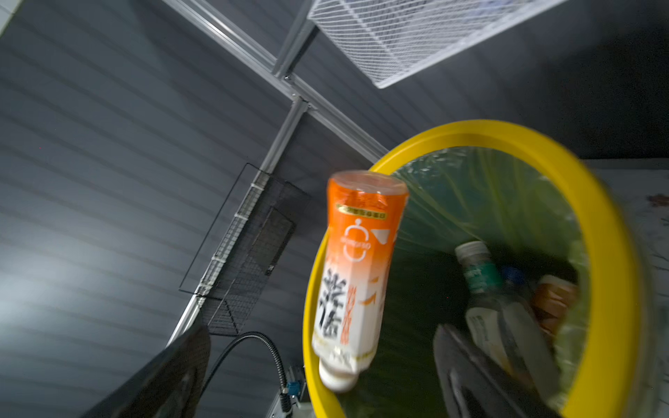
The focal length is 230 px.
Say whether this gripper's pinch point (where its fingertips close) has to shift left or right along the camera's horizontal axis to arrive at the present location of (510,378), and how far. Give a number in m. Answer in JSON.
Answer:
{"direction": "right", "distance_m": 0.053}

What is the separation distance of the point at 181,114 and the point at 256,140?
0.184 metres

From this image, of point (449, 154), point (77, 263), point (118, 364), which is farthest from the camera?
point (118, 364)

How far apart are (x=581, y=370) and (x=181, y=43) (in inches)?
30.46

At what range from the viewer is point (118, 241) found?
0.564m

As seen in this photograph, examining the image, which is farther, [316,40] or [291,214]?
[291,214]

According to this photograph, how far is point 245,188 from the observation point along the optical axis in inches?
25.71

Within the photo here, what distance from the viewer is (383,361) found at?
0.898ft

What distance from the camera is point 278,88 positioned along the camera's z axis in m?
0.656

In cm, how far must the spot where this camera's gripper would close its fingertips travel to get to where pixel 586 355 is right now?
11.1

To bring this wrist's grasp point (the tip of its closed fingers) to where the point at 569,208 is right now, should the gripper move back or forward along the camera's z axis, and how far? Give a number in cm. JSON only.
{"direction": "forward", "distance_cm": 3.5}

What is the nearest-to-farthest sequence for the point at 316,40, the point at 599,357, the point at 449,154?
the point at 599,357 → the point at 449,154 → the point at 316,40

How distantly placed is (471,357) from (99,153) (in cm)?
73.4

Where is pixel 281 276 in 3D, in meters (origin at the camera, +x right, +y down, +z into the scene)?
(-0.127, 0.206, 0.725)

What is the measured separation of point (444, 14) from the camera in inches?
6.56

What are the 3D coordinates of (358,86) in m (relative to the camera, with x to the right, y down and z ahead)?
(0.079, -0.245, 0.521)

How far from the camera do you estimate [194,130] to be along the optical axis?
59.5 centimetres

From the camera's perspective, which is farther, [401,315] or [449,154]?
[401,315]

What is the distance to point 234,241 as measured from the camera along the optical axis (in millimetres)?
649

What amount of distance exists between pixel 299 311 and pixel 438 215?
24.05 inches

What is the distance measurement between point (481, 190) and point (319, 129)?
1.809ft

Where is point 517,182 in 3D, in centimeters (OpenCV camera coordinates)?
(15.2, -1.7, 18.2)

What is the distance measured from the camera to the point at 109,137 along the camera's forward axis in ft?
1.756

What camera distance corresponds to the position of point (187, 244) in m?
0.619

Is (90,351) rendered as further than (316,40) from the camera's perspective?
Yes

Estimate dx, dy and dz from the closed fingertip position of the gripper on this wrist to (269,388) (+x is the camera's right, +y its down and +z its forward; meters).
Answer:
(-0.171, 0.506, 0.664)

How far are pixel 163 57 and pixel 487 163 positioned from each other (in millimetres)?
692
